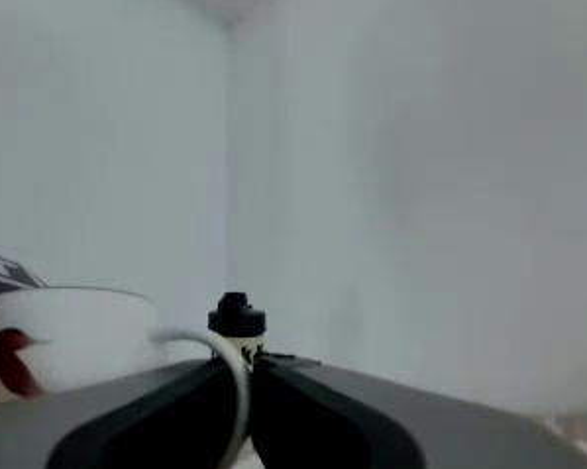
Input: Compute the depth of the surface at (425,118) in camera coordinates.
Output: 540 millimetres
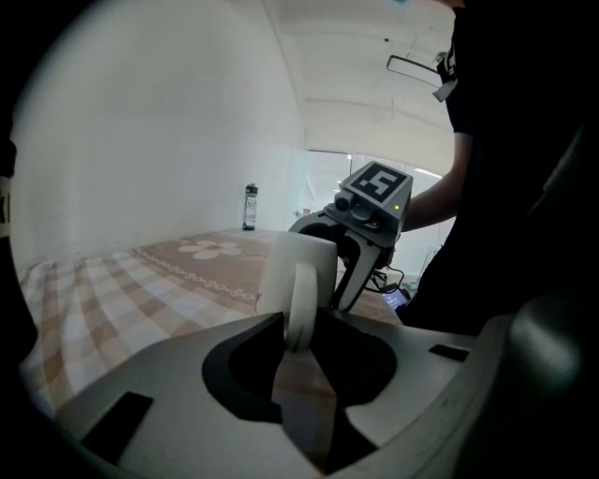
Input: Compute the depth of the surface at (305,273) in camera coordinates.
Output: 95 millimetres
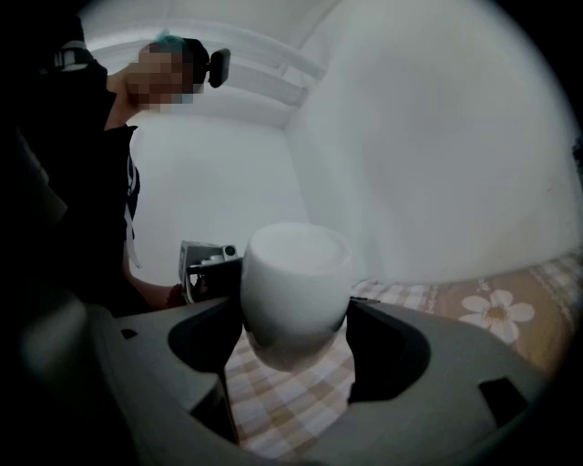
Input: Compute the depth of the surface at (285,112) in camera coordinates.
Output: 772 millimetres
